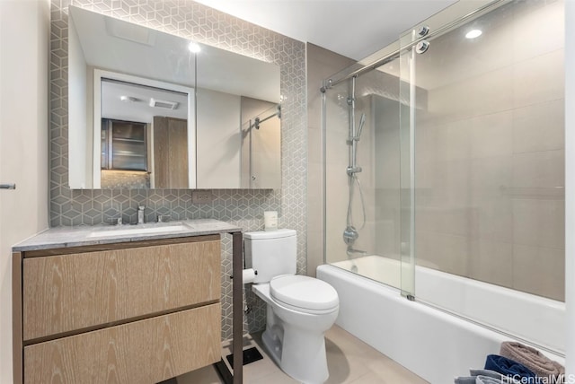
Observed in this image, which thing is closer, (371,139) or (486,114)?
(486,114)

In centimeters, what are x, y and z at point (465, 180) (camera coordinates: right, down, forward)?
(134, -8, 192)

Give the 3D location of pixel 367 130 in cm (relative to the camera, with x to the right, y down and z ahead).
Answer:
(76, -59, 246)

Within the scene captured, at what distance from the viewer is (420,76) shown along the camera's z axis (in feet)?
6.50

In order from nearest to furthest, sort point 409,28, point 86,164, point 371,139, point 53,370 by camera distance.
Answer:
point 53,370 → point 86,164 → point 409,28 → point 371,139

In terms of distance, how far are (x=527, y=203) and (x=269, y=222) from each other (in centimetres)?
169

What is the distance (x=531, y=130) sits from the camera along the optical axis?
5.31ft

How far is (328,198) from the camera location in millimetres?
2344

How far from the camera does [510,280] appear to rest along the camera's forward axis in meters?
1.70

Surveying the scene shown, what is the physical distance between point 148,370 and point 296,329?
763 mm

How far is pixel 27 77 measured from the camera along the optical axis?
3.46 ft

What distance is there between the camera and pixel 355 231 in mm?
2420

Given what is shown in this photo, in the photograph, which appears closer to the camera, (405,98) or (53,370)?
(53,370)

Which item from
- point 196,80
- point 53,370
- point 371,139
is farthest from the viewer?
point 371,139

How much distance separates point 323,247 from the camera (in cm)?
233

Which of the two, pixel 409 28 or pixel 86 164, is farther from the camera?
pixel 409 28

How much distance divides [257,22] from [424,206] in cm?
193

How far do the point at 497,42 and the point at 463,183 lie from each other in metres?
0.98

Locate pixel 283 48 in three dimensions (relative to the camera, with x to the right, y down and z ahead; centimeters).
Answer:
(-3, -119, 213)

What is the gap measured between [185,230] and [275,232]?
0.72 meters

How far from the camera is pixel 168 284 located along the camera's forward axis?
4.01 feet

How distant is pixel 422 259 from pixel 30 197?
8.01 feet

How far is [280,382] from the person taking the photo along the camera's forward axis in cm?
146
